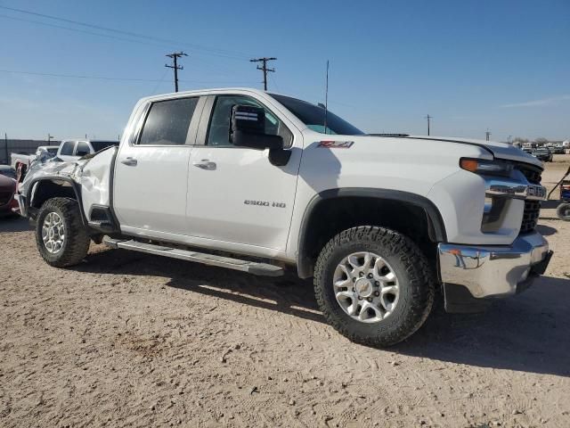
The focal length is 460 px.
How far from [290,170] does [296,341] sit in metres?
1.35

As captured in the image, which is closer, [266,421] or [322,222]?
[266,421]

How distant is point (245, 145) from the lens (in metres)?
3.59

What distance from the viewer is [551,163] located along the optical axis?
41156 mm

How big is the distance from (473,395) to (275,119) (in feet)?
8.53

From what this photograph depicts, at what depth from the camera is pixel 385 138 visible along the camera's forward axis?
3.44 meters

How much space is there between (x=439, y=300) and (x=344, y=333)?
5.25 ft

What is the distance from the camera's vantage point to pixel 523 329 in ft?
12.7

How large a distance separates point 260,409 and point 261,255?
5.11 feet

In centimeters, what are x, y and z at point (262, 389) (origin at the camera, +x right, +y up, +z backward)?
(-14, -108, -282)

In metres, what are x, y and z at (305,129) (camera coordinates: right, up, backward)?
(0.17, 0.70, -3.83)

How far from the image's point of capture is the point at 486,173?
310cm

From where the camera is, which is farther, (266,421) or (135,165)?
(135,165)

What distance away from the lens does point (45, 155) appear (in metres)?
15.5

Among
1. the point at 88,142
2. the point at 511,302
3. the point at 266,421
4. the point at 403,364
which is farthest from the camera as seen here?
the point at 88,142

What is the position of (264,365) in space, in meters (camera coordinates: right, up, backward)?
(-0.14, -1.04, -3.14)

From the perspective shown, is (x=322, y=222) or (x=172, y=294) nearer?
(x=322, y=222)

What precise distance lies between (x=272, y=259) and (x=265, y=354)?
888 mm

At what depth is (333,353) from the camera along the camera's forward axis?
10.9 ft

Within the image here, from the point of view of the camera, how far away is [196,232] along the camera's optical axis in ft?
14.3

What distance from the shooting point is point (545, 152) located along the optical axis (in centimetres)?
4841

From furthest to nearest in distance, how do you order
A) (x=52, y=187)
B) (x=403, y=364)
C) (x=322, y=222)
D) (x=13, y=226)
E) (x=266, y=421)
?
(x=13, y=226), (x=52, y=187), (x=322, y=222), (x=403, y=364), (x=266, y=421)

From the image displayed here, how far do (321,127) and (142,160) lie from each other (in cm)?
189
